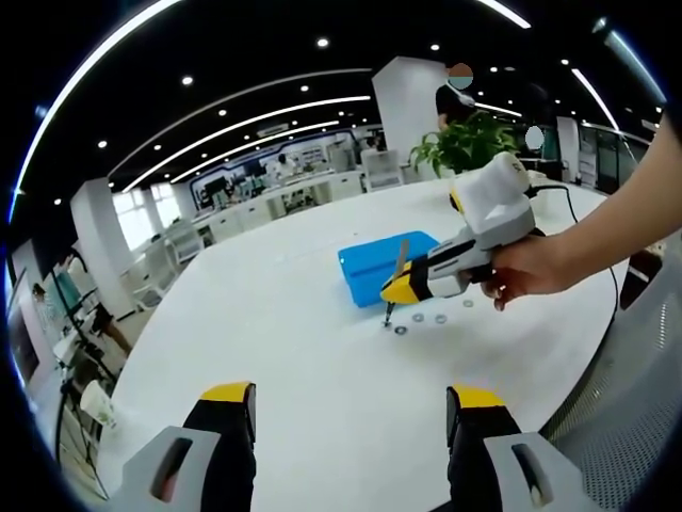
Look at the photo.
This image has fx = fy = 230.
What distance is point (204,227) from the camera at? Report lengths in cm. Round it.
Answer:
roughly 243 centimeters
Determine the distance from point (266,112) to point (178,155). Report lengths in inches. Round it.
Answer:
roughly 85 inches
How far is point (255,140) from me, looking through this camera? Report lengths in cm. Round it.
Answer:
roughly 426 centimeters
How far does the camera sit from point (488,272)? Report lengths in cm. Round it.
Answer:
roughly 19 centimeters
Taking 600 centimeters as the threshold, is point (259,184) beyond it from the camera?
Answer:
no
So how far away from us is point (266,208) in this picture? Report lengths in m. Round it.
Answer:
roughly 2.42 meters
